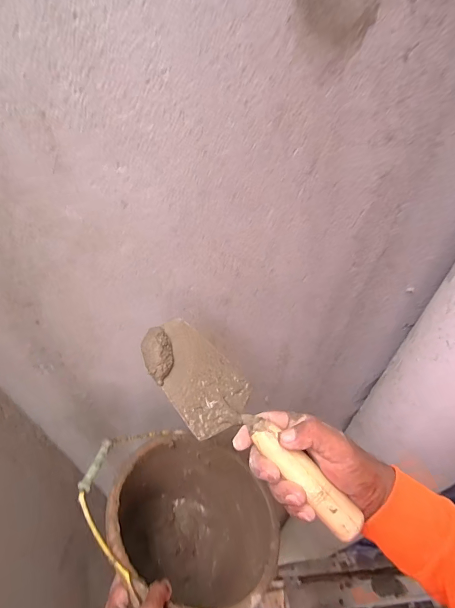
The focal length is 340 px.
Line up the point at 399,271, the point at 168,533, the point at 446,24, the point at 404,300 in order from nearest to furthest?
1. the point at 446,24
2. the point at 399,271
3. the point at 404,300
4. the point at 168,533

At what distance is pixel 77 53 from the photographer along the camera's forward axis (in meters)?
0.29

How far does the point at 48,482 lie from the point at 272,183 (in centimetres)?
83.7

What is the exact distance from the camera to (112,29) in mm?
279

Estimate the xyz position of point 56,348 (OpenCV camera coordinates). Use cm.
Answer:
(-29.1, 7.6, 57.3)

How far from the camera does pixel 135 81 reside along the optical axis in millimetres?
308

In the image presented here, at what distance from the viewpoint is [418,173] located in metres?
0.40

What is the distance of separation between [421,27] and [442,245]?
0.29 m

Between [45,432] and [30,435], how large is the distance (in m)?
0.06

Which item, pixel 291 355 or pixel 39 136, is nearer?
pixel 39 136

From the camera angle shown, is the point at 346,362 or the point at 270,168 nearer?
the point at 270,168

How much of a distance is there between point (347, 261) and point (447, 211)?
140 mm

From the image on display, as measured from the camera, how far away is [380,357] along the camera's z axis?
2.237 feet

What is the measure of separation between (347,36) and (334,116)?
65 mm

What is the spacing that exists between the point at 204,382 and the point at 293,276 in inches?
8.48

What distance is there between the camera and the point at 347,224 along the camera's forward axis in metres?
0.45

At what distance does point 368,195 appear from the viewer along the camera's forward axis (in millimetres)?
417

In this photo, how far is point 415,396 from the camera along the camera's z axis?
54.5cm

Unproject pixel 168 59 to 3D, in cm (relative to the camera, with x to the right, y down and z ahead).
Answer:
(-5.3, -21.6, 29.8)

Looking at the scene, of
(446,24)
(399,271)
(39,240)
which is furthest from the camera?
(399,271)

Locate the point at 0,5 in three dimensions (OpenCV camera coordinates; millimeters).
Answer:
(-177, -232, 261)

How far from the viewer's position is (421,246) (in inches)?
19.43

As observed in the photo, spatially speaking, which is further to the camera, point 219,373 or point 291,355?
point 291,355
